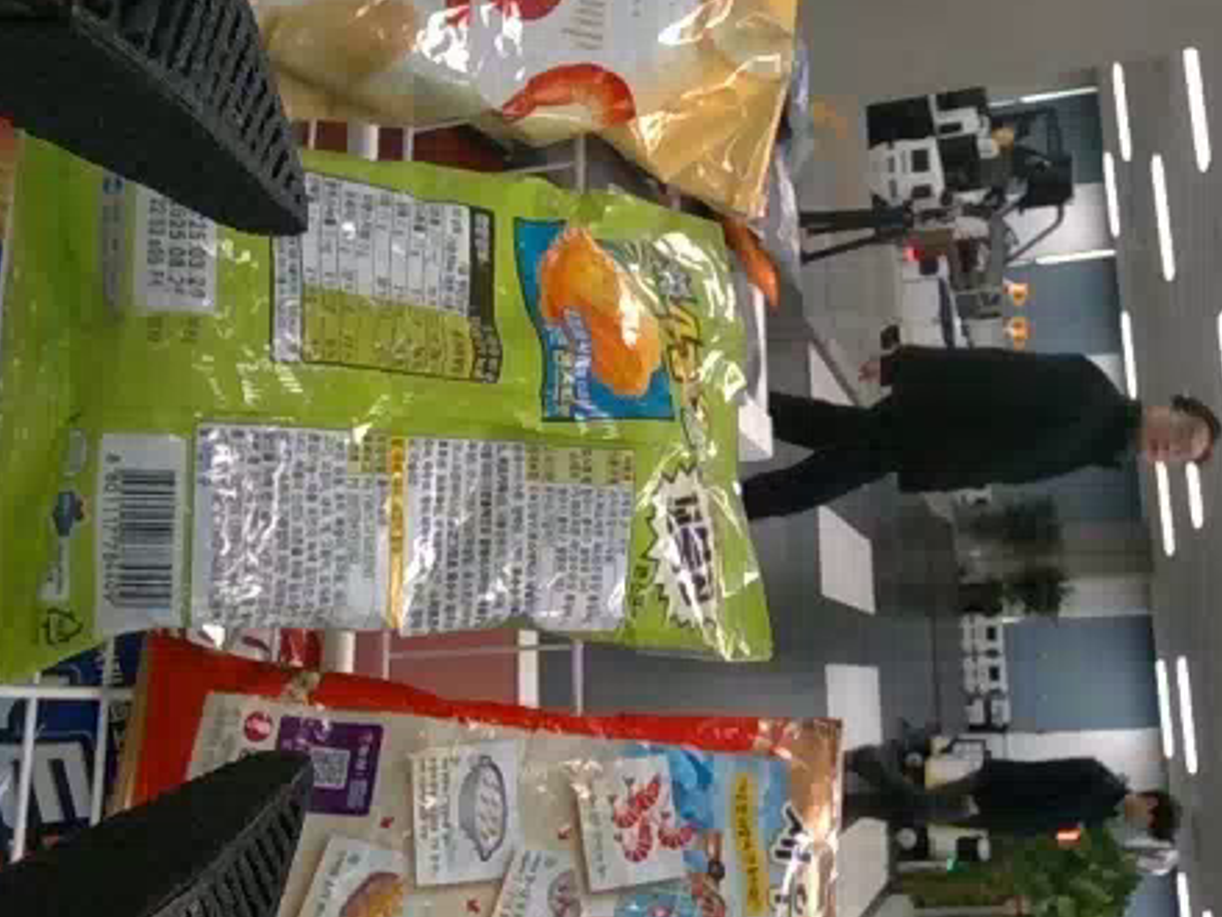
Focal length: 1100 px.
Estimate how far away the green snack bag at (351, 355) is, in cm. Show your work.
Physical span ≈ 13.2 cm
Opposite edges: (346, 156), (360, 625)
Apparent span = √((360 - 346)² + (625 - 156)²) = 469 px
Distance from the camera = focal length × physical span / apparent span = 1100 × 13.2 / 469 = 31.0 cm
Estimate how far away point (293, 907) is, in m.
0.297
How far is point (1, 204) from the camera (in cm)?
31.5
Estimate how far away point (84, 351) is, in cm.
28.3
